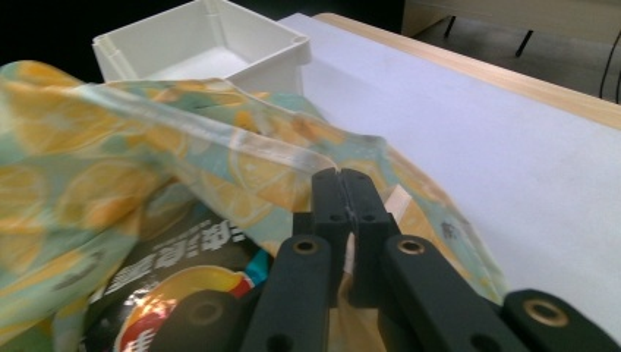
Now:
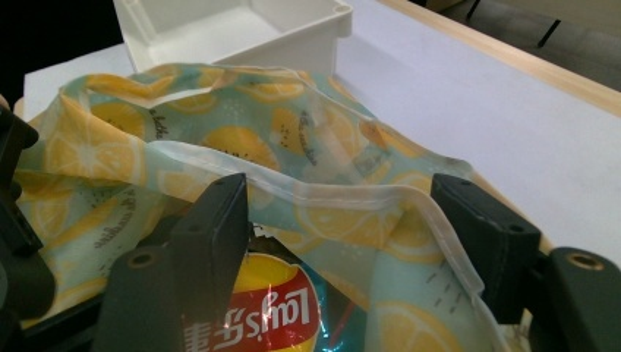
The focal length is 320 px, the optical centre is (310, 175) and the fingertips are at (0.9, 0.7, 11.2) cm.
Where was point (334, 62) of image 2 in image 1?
[300, 87]
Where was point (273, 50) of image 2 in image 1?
[241, 81]
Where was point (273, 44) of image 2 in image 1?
[240, 75]
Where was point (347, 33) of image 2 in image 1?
[307, 60]
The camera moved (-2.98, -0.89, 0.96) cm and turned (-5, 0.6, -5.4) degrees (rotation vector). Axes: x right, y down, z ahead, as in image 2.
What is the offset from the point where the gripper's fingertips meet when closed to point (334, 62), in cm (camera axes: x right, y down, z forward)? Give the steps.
Same point in image 1: (300, 87)
Lens distortion: small
With the camera's turn undone = (300, 87) rotated by (5, -0.6, 5.4) degrees = (306, 55)
Disparity in x = 306 - 334 = -28 px
Pixels from centre = 306 - 310 = -4 px
Depth = (focal length * move right - pixels from centre * move ahead) / disparity = (320 * (-2.98) - (-4) * 0.96) / (-28) = (-953.6 - (-3.84)) / (-28) = -949.76 / (-28) = 33.9 cm
Right of the camera = (x - centre x) * depth / focal length = (334 - 310) * 33.9 / 320 = 2.5 cm
Down from the camera = (y - centre y) * depth / focal length = (62 - 175) * 33.9 / 320 = -12.0 cm
From the fingertips = (right, down, depth) - fingertips = (2.5, -12.0, 33.9) - (0.9, 0.7, 11.2) = (1.6, -12.7, 22.7) cm
If I closed now, would that point be between the fingertips? no
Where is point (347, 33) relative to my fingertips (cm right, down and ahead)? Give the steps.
Same point in image 1: (307, 60)
Lens distortion: small
With the camera's turn undone = (307, 60) rotated by (5, -0.6, 5.4) degrees = (316, 27)
Disparity in x = 316 - 347 = -31 px
Pixels from centre = 316 - 310 = 6 px
Depth = (focal length * move right - pixels from centre * move ahead) / disparity = (320 * (-2.98) - 6 * 0.96) / (-31) = (-953.6 - 5.76) / (-31) = -959.36 / (-31) = 30.9 cm
Right of the camera ≈ 3.7 cm
Down from the camera ≈ -13.9 cm
From the fingertips = (right, down, depth) - fingertips = (3.7, -13.9, 30.9) - (0.9, 0.7, 11.2) = (2.8, -14.6, 19.7) cm
If I closed now, would that point be between the fingertips? no
